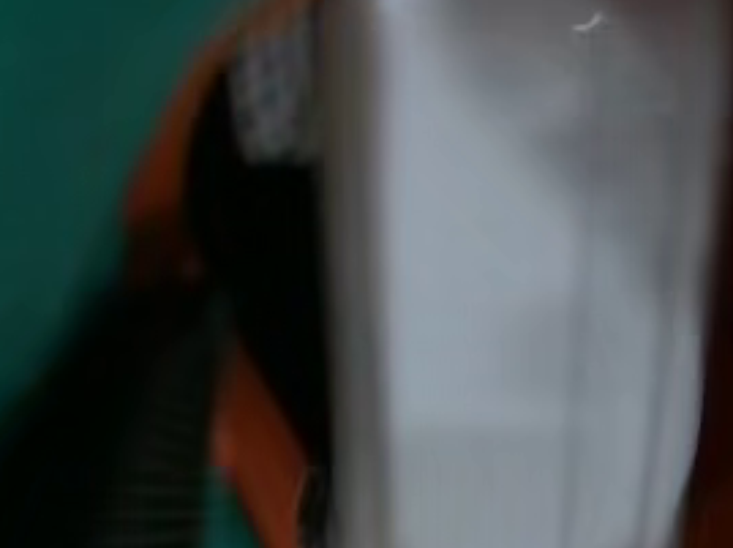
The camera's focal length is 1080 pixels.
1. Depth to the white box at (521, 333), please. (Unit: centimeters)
~8.0 centimeters.
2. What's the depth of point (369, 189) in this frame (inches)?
~3.0 inches.
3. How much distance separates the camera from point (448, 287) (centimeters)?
~7.8 centimeters.
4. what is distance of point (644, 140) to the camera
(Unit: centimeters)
~7.3 centimeters.
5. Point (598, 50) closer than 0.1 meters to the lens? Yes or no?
Yes.
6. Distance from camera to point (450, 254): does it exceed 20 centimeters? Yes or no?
No.
